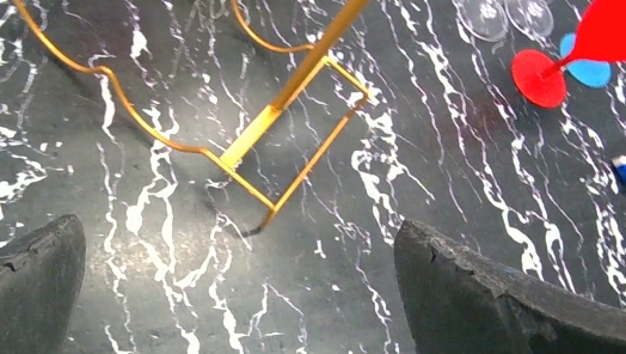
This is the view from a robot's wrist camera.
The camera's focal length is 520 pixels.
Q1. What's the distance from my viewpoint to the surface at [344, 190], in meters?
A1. About 0.484 meters from the camera.

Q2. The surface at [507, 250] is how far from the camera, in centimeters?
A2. Estimated at 53.5 centimeters.

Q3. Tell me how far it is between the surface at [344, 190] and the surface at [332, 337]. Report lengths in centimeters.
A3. It comes to 13.1 centimeters.

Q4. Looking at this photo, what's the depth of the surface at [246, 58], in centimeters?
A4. That's 48.9 centimeters.

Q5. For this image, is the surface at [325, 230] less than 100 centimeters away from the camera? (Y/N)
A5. Y

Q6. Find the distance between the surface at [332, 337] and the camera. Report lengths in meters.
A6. Somewhere near 0.434 meters.

